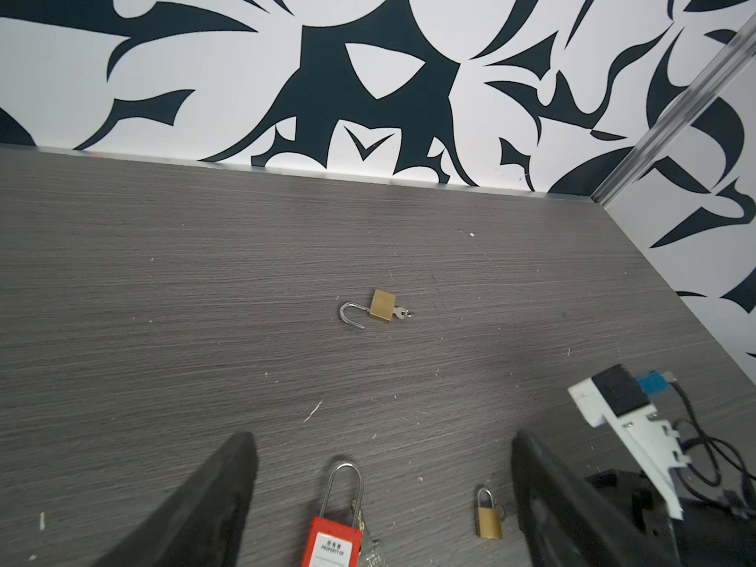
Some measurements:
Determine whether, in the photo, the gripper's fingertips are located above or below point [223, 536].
Above.
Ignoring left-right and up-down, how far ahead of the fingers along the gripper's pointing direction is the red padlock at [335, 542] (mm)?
63 millimeters.
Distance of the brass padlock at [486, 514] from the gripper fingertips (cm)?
25.5 centimeters.
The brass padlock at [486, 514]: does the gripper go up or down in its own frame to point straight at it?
Down.
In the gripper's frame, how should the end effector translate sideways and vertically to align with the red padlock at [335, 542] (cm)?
Left 3.1 centimeters; down 18.1 centimeters.
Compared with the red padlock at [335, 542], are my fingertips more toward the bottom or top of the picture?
Top.
